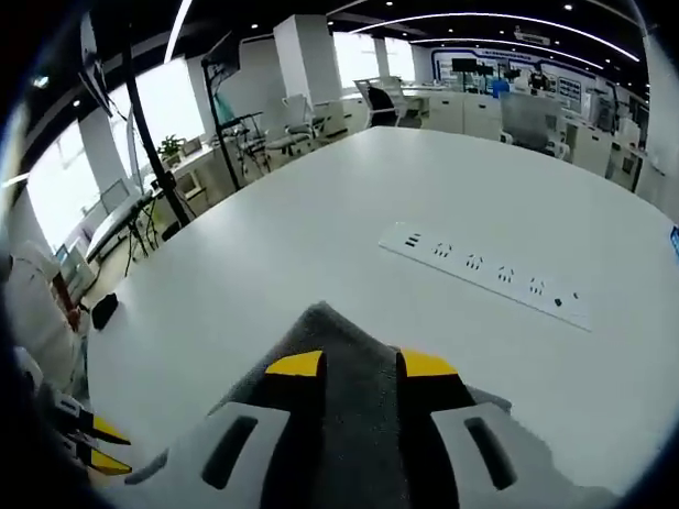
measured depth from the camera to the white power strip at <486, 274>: 223 millimeters
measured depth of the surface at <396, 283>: 244 millimeters
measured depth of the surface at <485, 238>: 263 millimeters
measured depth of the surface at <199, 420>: 156 millimeters
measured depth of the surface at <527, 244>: 235 millimeters
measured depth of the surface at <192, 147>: 2168 millimeters
